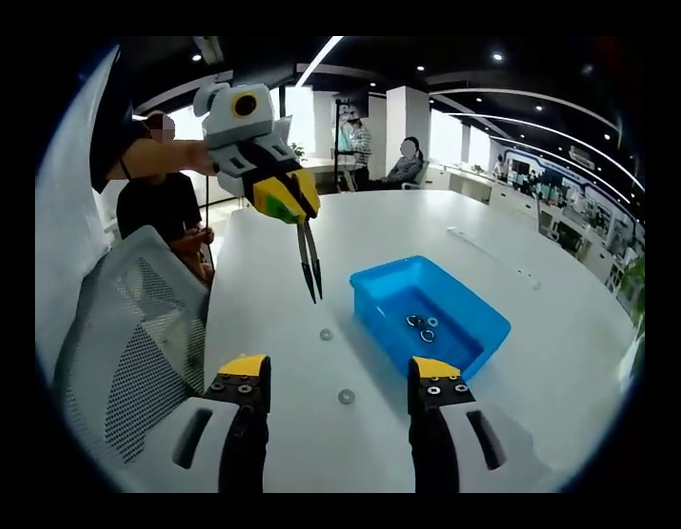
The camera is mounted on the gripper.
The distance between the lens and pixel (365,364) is eight inches.
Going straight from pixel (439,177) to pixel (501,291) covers one hundred thirty inches.
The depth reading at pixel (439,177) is one hundred twelve inches.
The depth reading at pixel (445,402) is two inches.
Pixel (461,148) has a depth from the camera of one hundred sixty-one inches.
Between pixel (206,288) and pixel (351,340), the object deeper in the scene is pixel (206,288).
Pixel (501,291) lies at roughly eleven inches from the camera.
